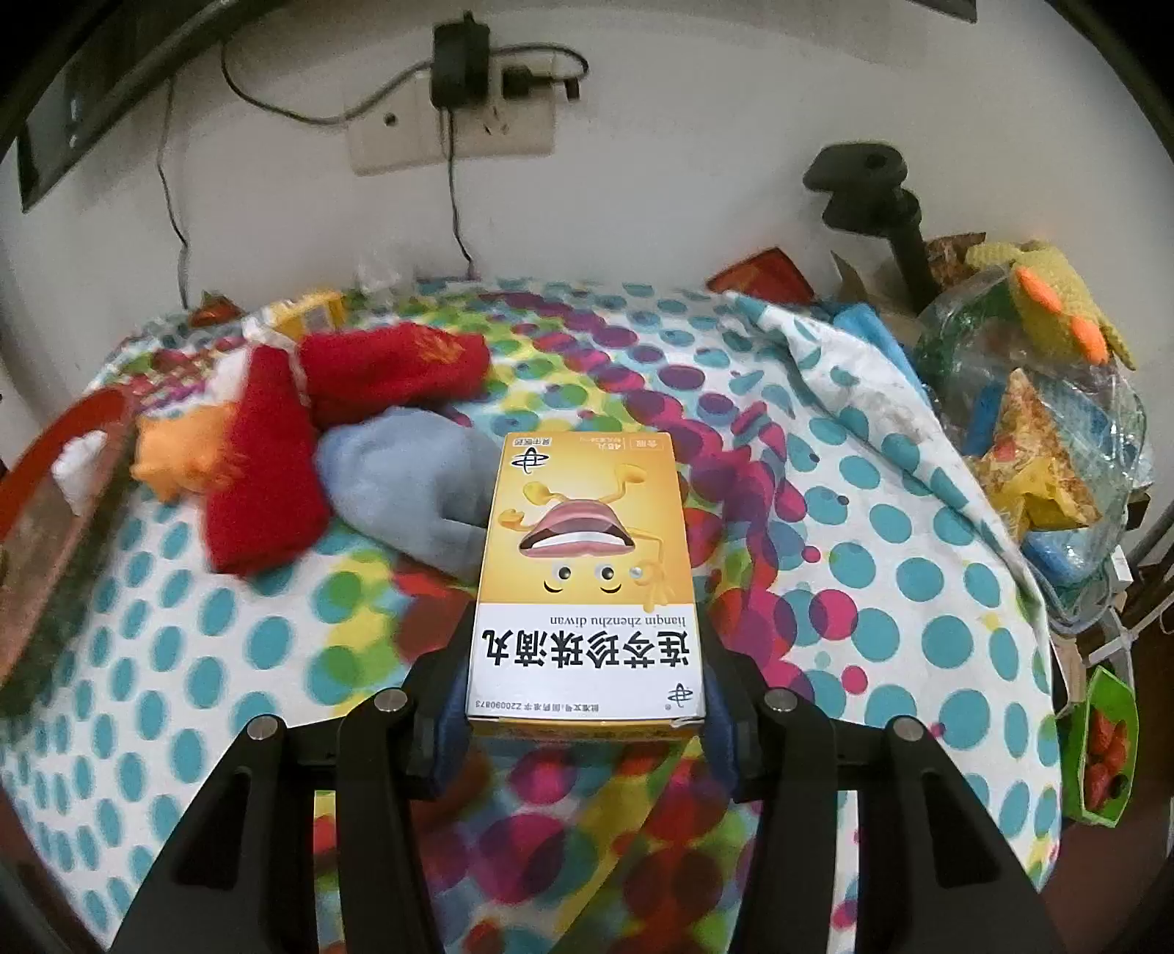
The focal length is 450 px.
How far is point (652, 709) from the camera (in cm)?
8.5
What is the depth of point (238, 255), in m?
0.312
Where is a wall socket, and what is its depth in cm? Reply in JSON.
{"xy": [464, 119], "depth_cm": 23.9}
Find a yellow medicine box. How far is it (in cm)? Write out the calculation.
Position in the image: (588, 566)
Endpoints: (480, 574), (693, 585)
Size in the image = √((693 - 480)² + (585 - 574)²) = 213 px
True size ≈ 5.0 cm
Distance from the camera = focal length × true size / size in the image = 450 × 5.0 / 213 = 10.6 cm
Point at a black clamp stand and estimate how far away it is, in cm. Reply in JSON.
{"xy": [874, 199], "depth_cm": 21.2}
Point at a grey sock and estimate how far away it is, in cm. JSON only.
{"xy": [412, 492], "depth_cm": 14.6}
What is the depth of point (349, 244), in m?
0.320
